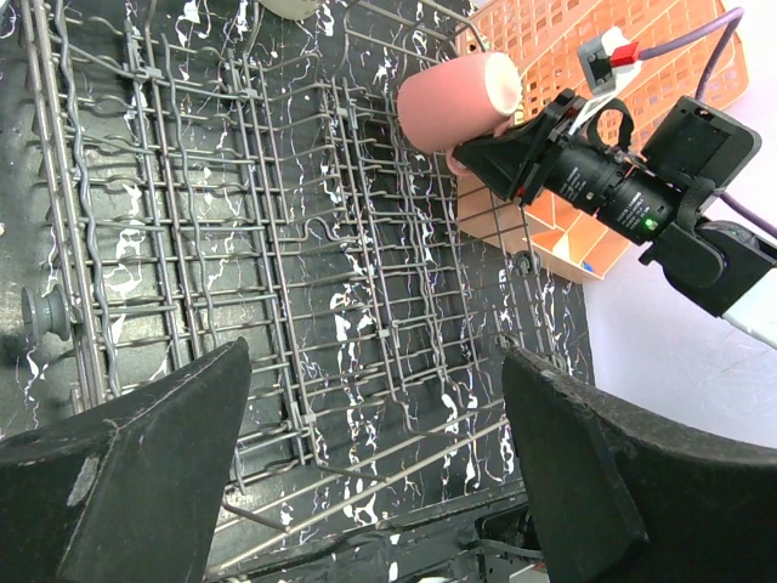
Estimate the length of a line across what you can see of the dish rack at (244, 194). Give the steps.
Physical span ≈ 44.5 cm
Opposite edges: (216, 43), (348, 528)
Apparent span = √((348 - 216)² + (528 - 43)²) = 503 px
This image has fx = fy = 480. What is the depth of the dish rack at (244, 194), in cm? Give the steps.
Distance from the camera = focal length · physical span / apparent span = 480 · 44.5 / 503 = 42.5 cm
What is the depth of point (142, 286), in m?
0.339
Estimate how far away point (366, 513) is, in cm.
43.7
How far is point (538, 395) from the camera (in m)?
0.114
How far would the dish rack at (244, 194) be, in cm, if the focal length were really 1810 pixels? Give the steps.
Distance from the camera = focal length · physical span / apparent span = 1810 · 44.5 / 503 = 160.1 cm
